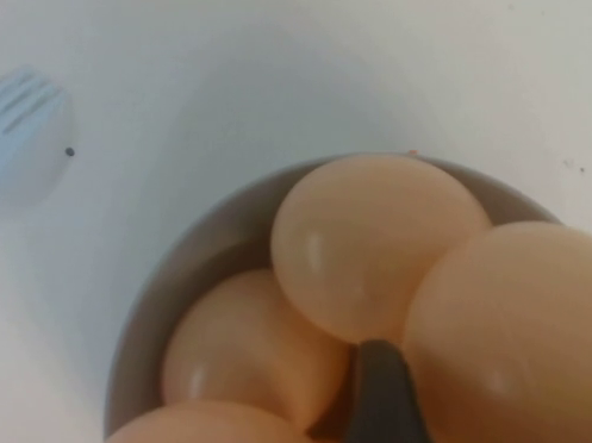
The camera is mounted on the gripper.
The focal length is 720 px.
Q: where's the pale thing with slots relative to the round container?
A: It's on the white surface, off to the left of the container.
Q: I want to know how far the point at <91, 189> is from the large egg @ <536, 364>. Reply in plain English.
A: The 3D distance between the point at <91, 189> and the large egg @ <536, 364> comes to 6.3 in.
Q: How far apart are the point at <575, 369> and the point at <413, 239> in real space, point to point? Reply in plain English.
A: In the real scene, the point at <575, 369> and the point at <413, 239> are separated by 1.7 in, point to point.
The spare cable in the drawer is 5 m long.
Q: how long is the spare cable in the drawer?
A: The spare cable is 5 m long.
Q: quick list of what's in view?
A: eggs, a bowl, a pale pronged item, a dark gripper tip
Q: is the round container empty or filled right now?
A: It's filled, with its contents piled up inside.
